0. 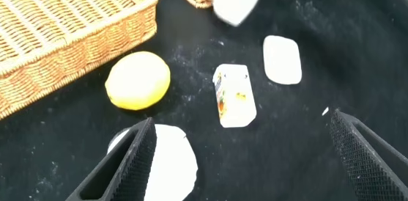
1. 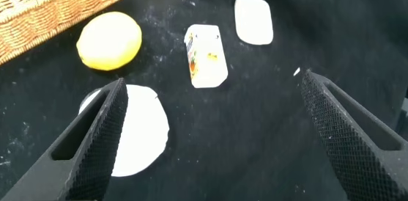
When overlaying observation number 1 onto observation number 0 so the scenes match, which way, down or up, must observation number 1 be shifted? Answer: Down
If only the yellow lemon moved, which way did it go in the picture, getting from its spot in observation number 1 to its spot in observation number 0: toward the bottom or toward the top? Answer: Toward the bottom
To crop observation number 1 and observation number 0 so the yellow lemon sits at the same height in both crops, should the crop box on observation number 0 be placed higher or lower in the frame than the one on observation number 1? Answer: Lower
